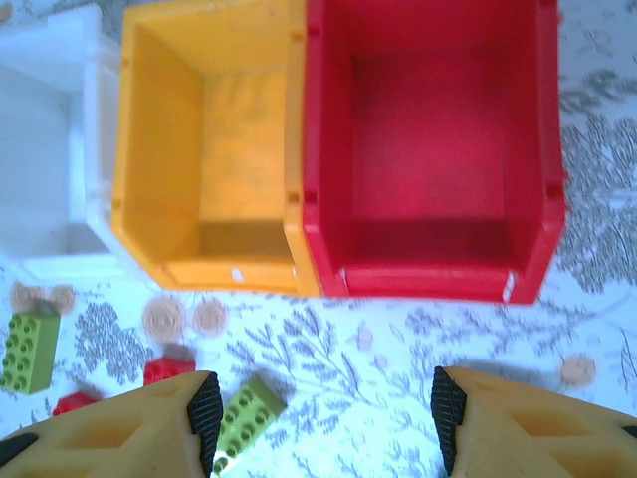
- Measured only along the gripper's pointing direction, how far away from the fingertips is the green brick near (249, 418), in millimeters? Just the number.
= 118
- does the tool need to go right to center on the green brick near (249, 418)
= No.
